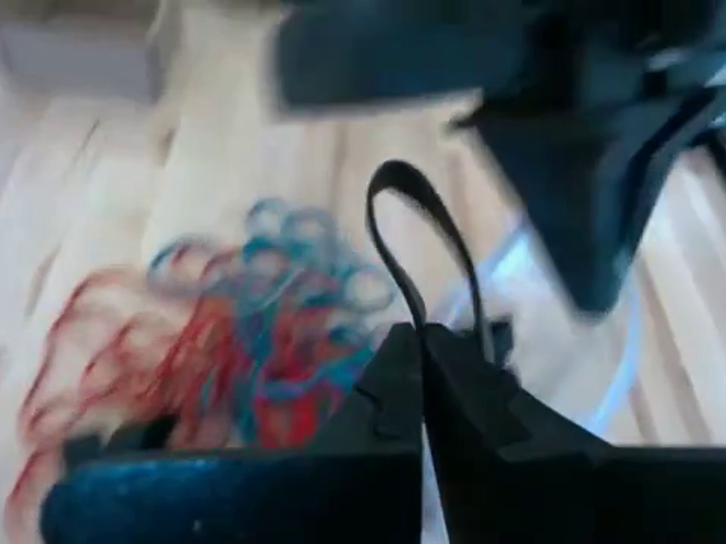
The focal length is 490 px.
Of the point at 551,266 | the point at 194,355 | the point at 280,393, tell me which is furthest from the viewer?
the point at 194,355

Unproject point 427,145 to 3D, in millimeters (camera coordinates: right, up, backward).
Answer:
(56, 110, -426)

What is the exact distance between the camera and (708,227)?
45.7 cm

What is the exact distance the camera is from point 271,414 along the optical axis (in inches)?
10.04

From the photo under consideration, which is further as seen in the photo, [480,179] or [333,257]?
[480,179]

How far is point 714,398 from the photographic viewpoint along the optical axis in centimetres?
35.2

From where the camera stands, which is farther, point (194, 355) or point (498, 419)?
point (194, 355)

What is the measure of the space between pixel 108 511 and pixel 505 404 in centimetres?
5.1

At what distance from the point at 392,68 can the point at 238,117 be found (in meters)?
0.338

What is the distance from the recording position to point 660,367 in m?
0.355

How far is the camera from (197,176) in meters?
0.352

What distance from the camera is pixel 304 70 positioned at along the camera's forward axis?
0.100 m

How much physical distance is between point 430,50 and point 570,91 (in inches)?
1.98

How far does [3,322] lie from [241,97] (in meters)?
0.237

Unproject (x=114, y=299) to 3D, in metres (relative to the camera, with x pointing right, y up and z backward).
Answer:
(-0.146, -0.016, -0.290)

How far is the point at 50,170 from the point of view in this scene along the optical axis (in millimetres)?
327

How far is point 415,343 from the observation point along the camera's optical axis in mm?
93

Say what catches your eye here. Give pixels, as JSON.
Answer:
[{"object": "black rubber band", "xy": [415, 227]}]
